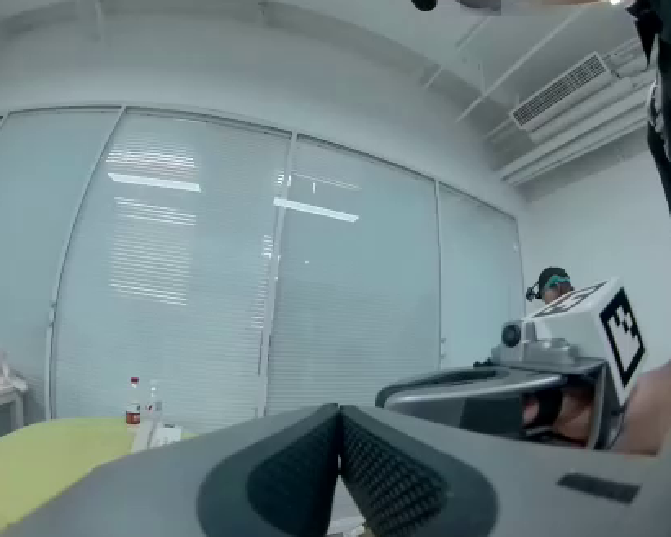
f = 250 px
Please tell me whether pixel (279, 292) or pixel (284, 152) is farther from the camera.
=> pixel (284, 152)
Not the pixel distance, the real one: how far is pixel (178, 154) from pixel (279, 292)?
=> about 102 cm
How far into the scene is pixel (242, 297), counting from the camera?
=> about 119 cm
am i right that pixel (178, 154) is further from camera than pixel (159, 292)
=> yes
